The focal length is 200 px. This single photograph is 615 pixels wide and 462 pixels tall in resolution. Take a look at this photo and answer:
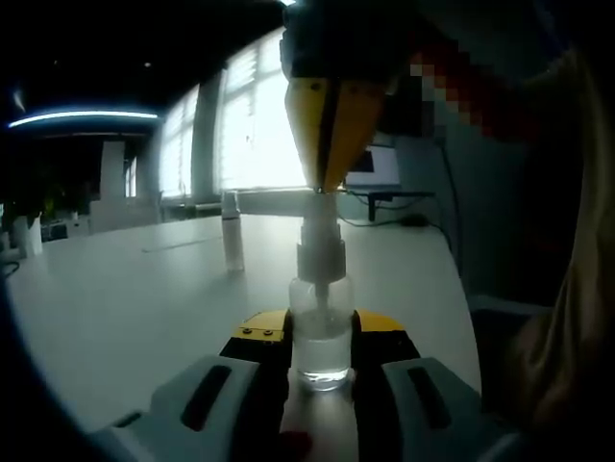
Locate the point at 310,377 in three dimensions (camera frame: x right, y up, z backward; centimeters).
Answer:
(-0.2, -9.7, -10.2)

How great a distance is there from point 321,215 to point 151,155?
17.172 ft

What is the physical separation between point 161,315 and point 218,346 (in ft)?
0.300

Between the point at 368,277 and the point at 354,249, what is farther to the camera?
the point at 354,249

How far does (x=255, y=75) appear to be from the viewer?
1.719 m

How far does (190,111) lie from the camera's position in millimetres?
2420

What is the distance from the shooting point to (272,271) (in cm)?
31.7

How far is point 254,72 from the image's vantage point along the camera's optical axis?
1.720 meters

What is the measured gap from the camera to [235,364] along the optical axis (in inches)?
2.12

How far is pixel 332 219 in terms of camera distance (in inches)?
3.39

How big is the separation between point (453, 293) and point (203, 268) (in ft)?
1.266

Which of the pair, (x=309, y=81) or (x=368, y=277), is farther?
(x=368, y=277)

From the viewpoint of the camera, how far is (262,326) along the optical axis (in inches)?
3.34

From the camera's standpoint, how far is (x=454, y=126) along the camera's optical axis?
83.3 cm

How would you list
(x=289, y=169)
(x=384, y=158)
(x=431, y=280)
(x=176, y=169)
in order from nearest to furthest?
(x=431, y=280) < (x=384, y=158) < (x=289, y=169) < (x=176, y=169)

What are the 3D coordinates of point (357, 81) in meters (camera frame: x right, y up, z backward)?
(0.023, 0.074, -0.085)

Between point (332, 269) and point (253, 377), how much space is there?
0.182 ft

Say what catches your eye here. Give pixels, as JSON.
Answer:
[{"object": "clear pump bottle", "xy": [321, 332]}, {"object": "white desk", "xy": [125, 308]}]
